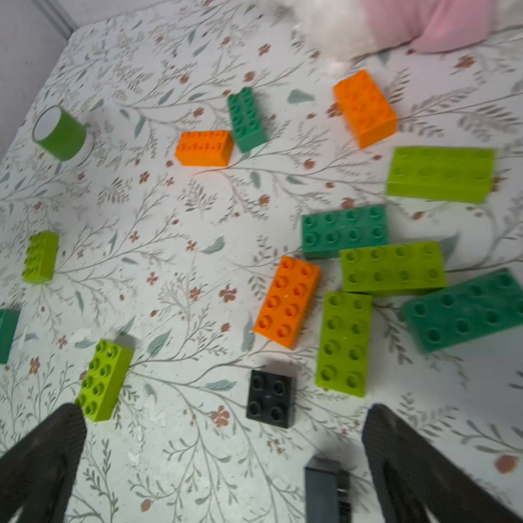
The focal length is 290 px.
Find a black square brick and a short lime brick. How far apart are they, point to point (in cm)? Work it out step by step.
Black square brick: at (269, 387), depth ≈ 21.5 cm
Short lime brick: at (392, 269), depth ≈ 20.7 cm
Difference in the image plane ≈ 11.8 cm
Depth difference = 21.5 − 20.7 = 0.8 cm
Distance = √(difference in the image plane² + depth difference²) = √(11.8² + 0.8²) = 11.8 cm
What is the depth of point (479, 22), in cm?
22.6
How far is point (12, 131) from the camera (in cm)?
64.1
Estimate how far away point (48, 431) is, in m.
0.079
